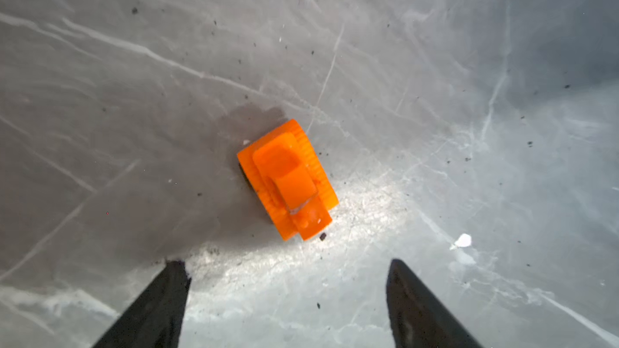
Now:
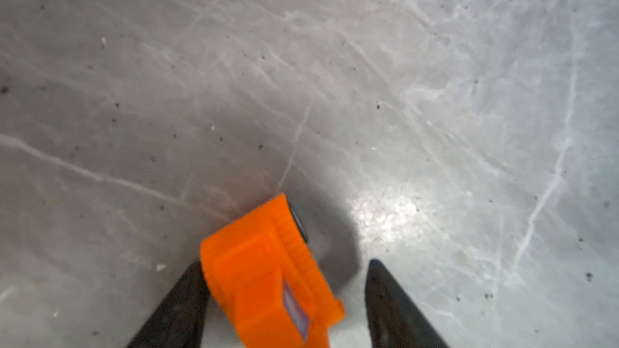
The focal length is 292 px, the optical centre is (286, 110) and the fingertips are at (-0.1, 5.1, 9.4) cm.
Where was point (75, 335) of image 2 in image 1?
[184, 196]
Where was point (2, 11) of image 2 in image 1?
out of view
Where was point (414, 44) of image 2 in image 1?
out of view
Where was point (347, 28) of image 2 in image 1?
out of view
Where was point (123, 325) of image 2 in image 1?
[219, 187]
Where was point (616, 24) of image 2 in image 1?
out of view
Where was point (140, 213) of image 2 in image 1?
[231, 101]
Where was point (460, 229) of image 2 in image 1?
[446, 111]
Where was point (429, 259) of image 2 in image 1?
[427, 132]
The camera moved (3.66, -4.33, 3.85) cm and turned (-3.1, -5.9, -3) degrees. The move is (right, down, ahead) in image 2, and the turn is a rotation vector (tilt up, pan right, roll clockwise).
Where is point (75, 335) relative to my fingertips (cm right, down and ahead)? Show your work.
Match in image 1: (184, 196)
Lens distortion: small
With the camera's turn undone = (184, 196) rotated by (3.1, 5.9, 3) degrees = (214, 172)
Parallax in y = 172 − 335 = -163 px
Pixels from centre = 172 − 110 = 62 px
Depth = (focal length × move down − pixels from centre × move ahead) / parallax = (292 × (-4.33) − 62 × 3.85) / (-163) = (-1264.36 − 238.7) / (-163) = -1503.06 / (-163) = 9.2 cm
Right of the camera ≈ -6.7 cm
Down from the camera ≈ 6.6 cm
Offset = (right, down, depth) − fingertips = (-6.7, 6.6, 9.2) − (-0.1, 5.1, 9.4) = (-6.6, 1.5, -0.2) cm
Between the fingers? no
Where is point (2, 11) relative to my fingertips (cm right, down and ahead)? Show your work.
Match in image 1: out of view, so can't triangulate
Depth by eye ≈ 8.6 cm
Right of the camera ≈ -8.4 cm
Down from the camera ≈ -2.7 cm
Offset = (right, down, depth) − fingertips = (-8.4, -2.7, 8.6) − (-0.1, 5.1, 9.4) = (-8.3, -7.8, -0.8) cm
Between the fingers? no
